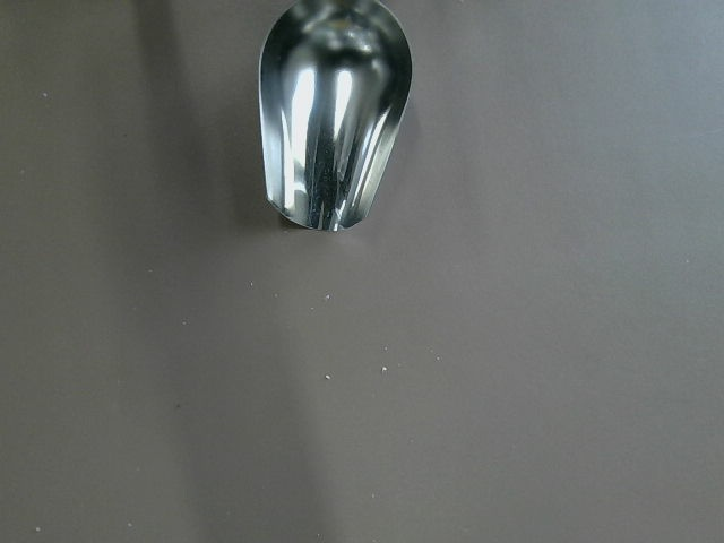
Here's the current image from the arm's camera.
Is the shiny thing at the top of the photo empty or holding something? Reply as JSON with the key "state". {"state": "empty"}
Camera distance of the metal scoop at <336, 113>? 34 cm.
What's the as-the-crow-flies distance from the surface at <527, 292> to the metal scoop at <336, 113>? 18 cm.
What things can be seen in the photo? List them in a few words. metal scoop, grey-brown surface, small pale crumbs
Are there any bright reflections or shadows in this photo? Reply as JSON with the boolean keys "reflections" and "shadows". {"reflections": true, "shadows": true}
